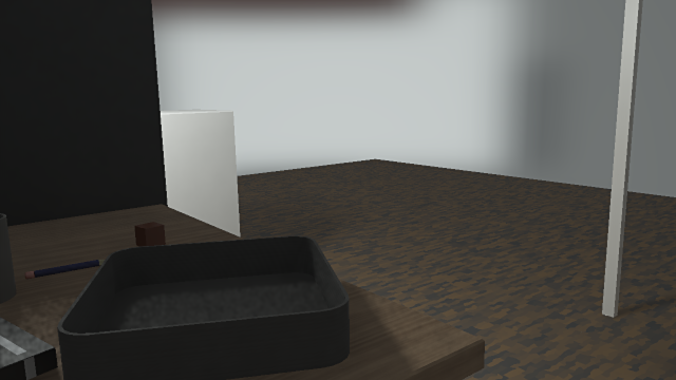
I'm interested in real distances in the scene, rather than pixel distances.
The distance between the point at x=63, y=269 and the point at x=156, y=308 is 20.3 cm.
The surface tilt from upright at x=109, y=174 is 0 degrees.
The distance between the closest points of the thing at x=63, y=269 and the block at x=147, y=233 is 6.5 cm.
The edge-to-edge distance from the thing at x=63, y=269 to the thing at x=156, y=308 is 11.0 cm.
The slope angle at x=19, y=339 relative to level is 0 degrees.
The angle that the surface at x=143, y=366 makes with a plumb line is 0 degrees.
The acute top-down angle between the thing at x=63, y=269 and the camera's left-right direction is 34 degrees.
